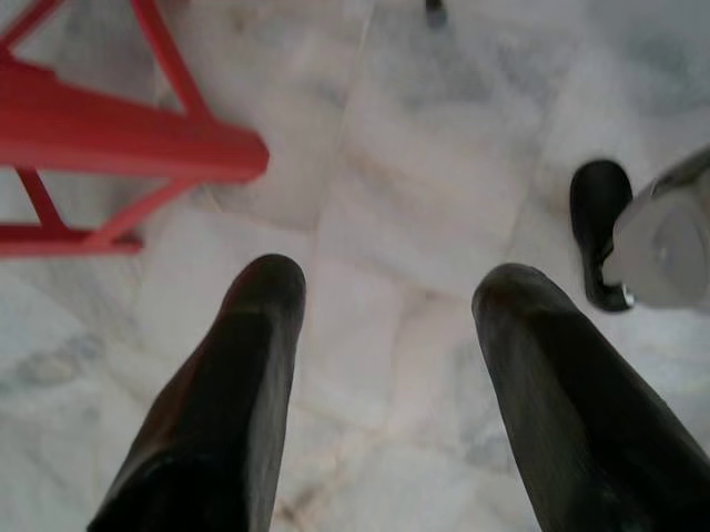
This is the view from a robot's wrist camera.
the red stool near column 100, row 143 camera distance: 42cm
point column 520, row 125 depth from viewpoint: 57cm
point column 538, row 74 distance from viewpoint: 56cm
